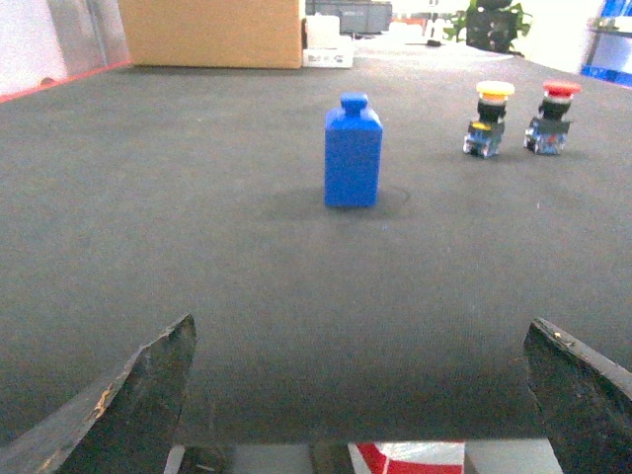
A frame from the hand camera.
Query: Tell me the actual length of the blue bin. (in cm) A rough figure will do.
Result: 10
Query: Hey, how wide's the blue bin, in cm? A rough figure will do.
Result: 5
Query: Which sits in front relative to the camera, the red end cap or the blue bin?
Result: blue bin
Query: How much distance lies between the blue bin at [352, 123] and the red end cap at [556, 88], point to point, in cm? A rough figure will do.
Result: 29
